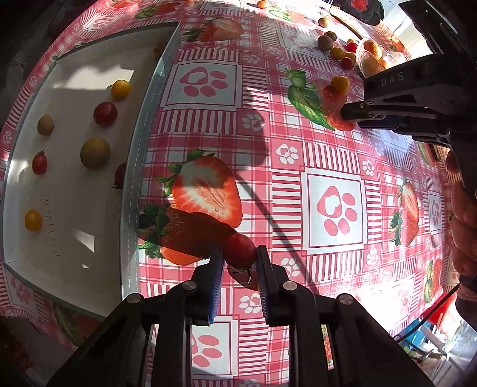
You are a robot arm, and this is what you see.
The breadth of the round red cherry tomato is about 2.2 cm.
Looking through the camera, the red checked tablecloth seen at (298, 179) is about 15.0 cm away.
Looking through the camera, the round red cherry tomato is about 10.9 cm away.
